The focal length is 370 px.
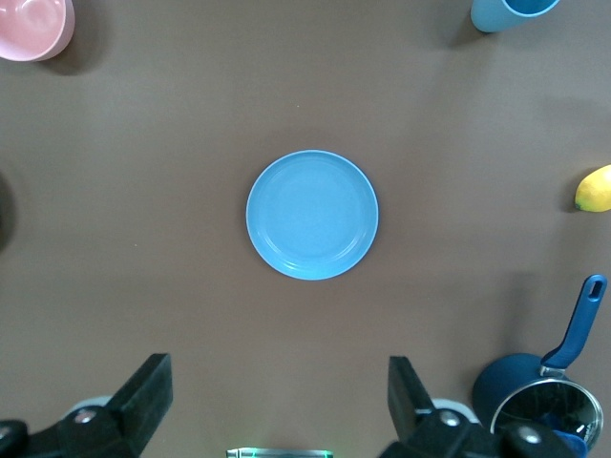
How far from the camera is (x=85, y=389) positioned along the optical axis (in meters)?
0.65

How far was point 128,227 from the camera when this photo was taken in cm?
58.2

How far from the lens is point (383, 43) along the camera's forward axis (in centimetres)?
52.3

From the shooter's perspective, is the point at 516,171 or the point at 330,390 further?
the point at 330,390

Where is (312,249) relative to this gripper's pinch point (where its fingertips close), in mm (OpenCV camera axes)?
(18, -30, 420)

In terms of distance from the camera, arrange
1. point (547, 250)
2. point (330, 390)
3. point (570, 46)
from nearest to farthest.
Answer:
point (570, 46) < point (547, 250) < point (330, 390)

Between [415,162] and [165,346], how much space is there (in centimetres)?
51.0

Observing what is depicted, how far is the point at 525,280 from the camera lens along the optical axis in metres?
0.60

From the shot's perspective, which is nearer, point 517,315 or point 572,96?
point 572,96

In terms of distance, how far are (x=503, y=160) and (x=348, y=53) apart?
282mm

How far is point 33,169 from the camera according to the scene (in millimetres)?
563

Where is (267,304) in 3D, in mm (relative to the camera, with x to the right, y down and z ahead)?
(-66, 123, 610)

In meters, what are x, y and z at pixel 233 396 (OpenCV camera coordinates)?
(-0.131, 0.293, 0.648)

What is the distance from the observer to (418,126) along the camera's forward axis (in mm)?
548

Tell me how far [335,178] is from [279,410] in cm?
42.0

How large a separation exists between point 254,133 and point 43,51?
0.32 meters

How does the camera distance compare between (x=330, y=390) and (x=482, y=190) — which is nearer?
(x=482, y=190)

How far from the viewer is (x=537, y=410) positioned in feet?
1.84

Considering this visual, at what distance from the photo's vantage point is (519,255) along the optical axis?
59.0 cm

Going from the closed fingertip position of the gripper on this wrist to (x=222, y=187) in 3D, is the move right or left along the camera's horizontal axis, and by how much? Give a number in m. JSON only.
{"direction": "left", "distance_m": 0.120}

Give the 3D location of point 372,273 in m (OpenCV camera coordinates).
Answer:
(0.105, 0.069, 0.598)

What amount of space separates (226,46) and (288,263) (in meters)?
0.33

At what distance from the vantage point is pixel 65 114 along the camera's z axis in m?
0.55

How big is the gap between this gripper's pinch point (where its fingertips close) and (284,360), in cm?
49.6

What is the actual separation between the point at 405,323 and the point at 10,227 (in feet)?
2.15

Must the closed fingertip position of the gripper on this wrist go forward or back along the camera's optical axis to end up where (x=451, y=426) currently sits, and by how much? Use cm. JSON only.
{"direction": "back", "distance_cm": 6.4}

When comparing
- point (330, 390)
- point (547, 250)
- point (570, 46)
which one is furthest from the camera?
point (330, 390)
